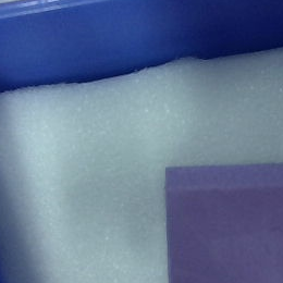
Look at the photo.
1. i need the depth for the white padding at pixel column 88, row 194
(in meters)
Roughly 0.199 m.
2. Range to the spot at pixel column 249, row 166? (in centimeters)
Estimated at 18.2 cm.
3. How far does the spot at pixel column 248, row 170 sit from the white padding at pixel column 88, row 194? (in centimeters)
Best guess: 6.3 cm.
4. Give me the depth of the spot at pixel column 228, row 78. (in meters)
Its depth is about 0.194 m.
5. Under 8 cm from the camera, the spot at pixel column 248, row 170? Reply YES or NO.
NO
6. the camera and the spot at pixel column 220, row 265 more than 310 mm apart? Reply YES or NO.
NO
